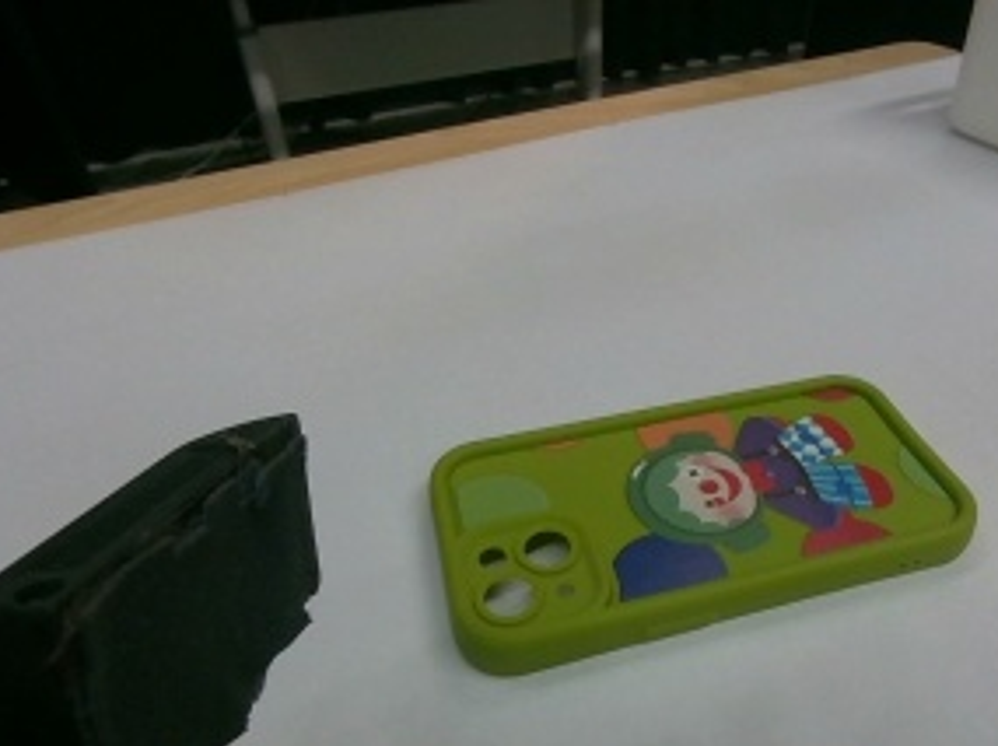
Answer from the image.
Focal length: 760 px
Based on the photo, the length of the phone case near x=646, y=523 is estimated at 15 cm.
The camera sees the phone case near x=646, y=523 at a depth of 21 cm.
